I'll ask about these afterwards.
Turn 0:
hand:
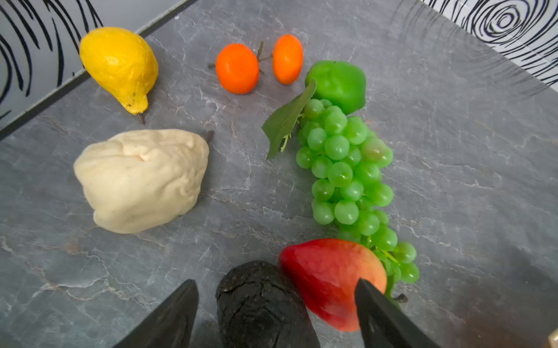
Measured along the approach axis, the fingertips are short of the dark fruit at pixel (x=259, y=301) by 0.012 metres.
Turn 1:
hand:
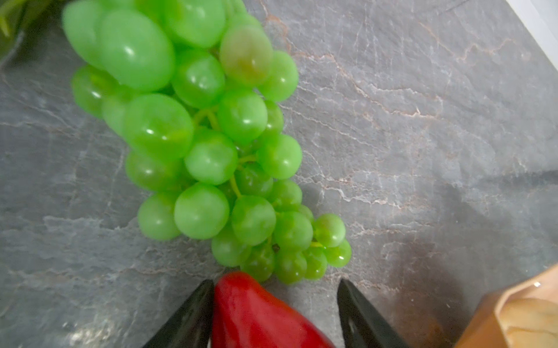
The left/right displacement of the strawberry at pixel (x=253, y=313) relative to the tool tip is 0.008 metres left.
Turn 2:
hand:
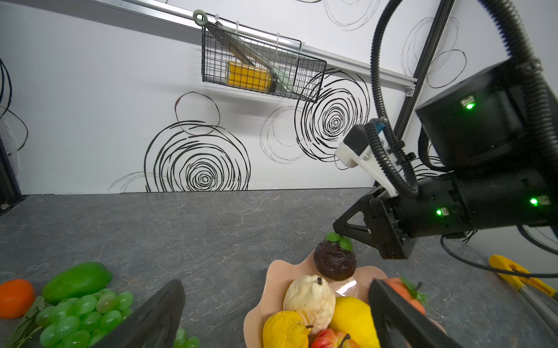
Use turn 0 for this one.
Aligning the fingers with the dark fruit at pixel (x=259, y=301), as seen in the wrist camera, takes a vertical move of 0.026 metres down.
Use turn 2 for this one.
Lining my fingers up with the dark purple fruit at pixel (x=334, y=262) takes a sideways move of 0.085 metres right.
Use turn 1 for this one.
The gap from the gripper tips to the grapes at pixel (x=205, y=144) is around 0.072 metres.
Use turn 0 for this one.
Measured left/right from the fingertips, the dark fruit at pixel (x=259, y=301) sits 0.010 metres left.
